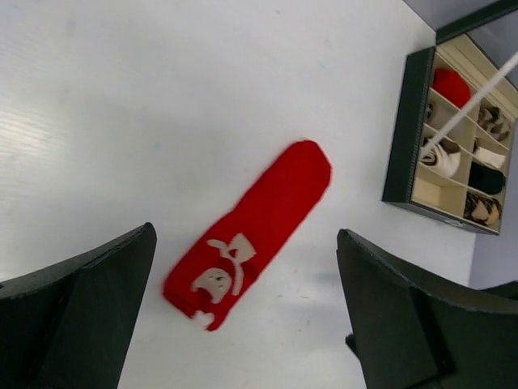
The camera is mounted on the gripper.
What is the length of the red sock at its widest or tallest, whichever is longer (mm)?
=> 257
